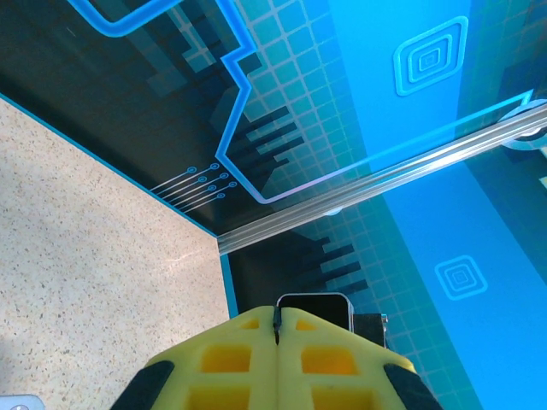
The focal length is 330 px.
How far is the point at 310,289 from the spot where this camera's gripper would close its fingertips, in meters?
0.692

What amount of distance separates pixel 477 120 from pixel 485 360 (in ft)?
1.559

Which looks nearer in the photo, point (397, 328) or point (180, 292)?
point (180, 292)

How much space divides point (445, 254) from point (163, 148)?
590mm

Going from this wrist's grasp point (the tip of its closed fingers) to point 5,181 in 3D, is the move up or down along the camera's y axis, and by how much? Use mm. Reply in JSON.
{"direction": "up", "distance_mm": 60}

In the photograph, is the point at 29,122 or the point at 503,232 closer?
the point at 29,122

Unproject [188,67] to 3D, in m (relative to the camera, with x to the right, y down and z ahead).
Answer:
(-0.118, -0.190, 0.458)

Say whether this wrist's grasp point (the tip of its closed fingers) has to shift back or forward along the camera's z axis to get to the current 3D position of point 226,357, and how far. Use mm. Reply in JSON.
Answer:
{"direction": "back", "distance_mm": 22}

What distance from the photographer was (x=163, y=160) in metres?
0.595

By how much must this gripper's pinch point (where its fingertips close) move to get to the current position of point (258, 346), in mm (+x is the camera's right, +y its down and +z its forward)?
(-4, -5, -24)

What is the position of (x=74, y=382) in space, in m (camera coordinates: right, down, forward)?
(-0.209, 0.187, 0.346)

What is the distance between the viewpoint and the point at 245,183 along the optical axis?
0.711 meters

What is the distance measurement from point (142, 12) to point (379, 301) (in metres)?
0.647

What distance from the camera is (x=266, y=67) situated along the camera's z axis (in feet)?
1.606

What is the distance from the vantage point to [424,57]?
0.537 metres

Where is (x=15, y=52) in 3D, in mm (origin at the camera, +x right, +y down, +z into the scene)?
(-303, -179, 388)

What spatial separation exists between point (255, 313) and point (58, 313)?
369 mm

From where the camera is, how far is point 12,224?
13.76 inches

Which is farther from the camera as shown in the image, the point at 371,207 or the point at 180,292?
the point at 371,207

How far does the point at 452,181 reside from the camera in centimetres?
73.4

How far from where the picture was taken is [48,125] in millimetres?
460

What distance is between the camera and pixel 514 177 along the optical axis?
689 mm

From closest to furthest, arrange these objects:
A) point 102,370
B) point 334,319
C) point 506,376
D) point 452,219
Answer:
point 334,319
point 102,370
point 506,376
point 452,219

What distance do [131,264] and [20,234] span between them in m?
0.167

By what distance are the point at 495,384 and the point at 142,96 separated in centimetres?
74.3

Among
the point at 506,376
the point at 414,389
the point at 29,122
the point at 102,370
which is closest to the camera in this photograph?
the point at 414,389

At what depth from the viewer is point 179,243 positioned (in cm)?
65.8
